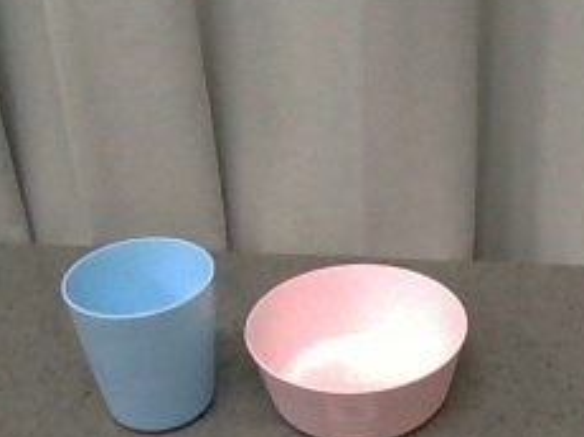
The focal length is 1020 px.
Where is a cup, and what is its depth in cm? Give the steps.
Position in the image: (118, 285)
Edges: (138, 240), (138, 430)
Apparent size = 430 - 240 = 190 px
Actual size ~ 10.5 cm
Distance = focal length * actual size / apparent size = 1020 * 10.5 / 190 = 56.4 cm
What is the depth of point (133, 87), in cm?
64.9
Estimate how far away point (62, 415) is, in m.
0.561
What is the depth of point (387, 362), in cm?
59.5
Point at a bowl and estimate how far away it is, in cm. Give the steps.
Position in the image: (354, 344)
Edges: (252, 354), (458, 354)
Apparent size = 458 - 252 = 206 px
Actual size ~ 11.4 cm
Distance = focal length * actual size / apparent size = 1020 * 11.4 / 206 = 56.4 cm
